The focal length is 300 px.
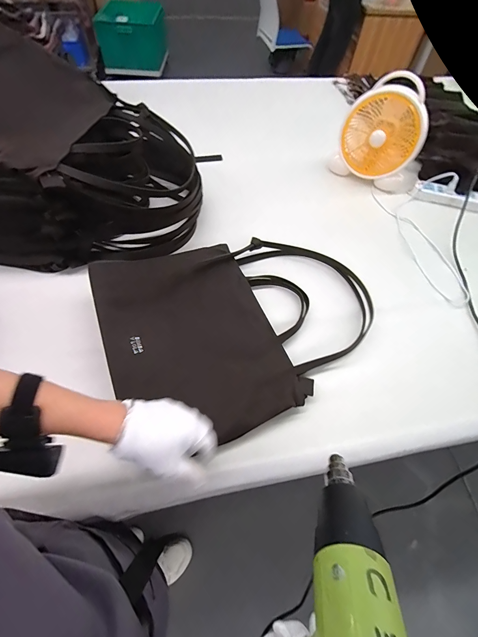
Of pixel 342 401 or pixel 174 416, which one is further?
pixel 342 401

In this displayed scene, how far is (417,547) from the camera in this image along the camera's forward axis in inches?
41.25

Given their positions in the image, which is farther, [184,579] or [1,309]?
[184,579]

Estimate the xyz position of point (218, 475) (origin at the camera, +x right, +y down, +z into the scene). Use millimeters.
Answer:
(-32, 240, 455)

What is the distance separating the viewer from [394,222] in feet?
2.533

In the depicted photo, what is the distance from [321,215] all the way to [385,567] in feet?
2.358

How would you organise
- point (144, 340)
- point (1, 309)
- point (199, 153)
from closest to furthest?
point (144, 340), point (1, 309), point (199, 153)

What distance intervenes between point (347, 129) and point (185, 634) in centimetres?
163.4

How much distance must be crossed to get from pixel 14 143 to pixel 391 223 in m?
0.836

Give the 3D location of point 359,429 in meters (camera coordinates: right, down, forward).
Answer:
(0.209, 0.192, 0.515)

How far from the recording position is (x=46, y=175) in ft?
1.691

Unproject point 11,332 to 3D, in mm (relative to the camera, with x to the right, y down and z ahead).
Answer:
(-432, 27, 565)

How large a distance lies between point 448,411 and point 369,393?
5.38 inches

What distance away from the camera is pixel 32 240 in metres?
0.597

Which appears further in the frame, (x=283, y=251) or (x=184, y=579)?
(x=184, y=579)

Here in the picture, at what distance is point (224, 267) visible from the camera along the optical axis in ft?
2.074

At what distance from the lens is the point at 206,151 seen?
86.5cm

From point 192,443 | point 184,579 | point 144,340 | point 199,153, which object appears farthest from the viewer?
point 184,579

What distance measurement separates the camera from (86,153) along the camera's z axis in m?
0.583

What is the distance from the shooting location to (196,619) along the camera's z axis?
101.0 centimetres

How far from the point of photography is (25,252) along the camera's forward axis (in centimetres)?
60.6

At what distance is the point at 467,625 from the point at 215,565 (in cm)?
81.2

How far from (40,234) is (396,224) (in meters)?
0.821
